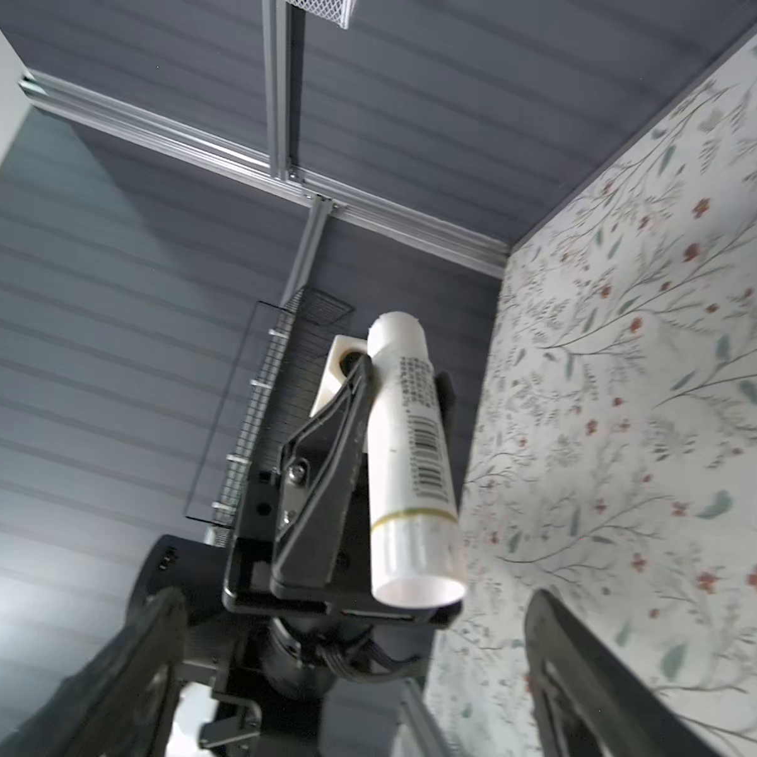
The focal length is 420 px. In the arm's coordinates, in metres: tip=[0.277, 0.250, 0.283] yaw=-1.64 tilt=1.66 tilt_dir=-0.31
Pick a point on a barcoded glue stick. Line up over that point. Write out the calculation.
Barcoded glue stick: at (410, 459)
Spot straight below the gripper: right of the image
Gap right in the image ≈ 0.025 m (measured in the arm's xy plane; from this camera angle, the point appears left of the landing spot)
Gap up in the image ≈ 0.031 m
Image right, in the arm's axes = (cos(yaw), sin(yaw)) = (cos(-1.64), sin(-1.64)) = (-0.069, -0.998)
Image up, in the arm's axes = (-sin(yaw), cos(yaw)) = (0.998, -0.069)
Move = gap right · image right + gap up · image up = 0.025 · (-0.069, -0.998) + 0.031 · (0.998, -0.069) = (0.029, -0.027) m
Goal = tip + move = (0.277, 0.250) + (0.029, -0.027) = (0.306, 0.223) m
Distance to move = √(0.029² + (-0.027)²) = 0.040 m
Lined up before moving (within 0.02 m)? 0.040 ≥ 0.02, so no
